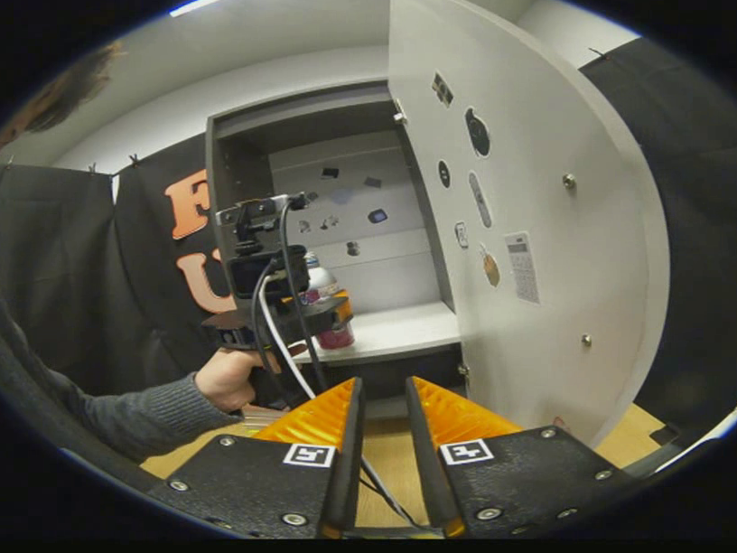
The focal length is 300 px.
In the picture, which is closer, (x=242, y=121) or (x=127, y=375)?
(x=242, y=121)

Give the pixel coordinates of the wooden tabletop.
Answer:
(388, 457)

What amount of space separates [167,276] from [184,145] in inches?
27.78

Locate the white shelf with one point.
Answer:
(396,331)

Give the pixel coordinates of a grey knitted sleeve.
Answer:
[140, 407]

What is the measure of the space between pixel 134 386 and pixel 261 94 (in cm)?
169.7

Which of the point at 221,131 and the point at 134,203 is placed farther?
the point at 134,203

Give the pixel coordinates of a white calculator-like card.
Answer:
[523,267]

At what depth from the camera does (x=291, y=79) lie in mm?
1191

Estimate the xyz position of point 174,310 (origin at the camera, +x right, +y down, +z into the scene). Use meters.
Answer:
(-0.877, 0.161, 1.131)

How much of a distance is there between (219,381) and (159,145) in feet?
5.081

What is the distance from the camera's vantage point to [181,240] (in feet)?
3.635

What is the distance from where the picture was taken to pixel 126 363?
0.936 metres

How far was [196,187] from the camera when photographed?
3.550ft

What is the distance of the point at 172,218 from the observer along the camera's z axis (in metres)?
1.103

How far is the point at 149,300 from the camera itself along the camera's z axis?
1.088 m

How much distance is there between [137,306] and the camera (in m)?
1.051

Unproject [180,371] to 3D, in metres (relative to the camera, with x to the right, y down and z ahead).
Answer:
(-0.885, 0.493, 1.119)

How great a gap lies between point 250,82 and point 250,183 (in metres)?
1.084

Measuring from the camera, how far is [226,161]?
516 millimetres
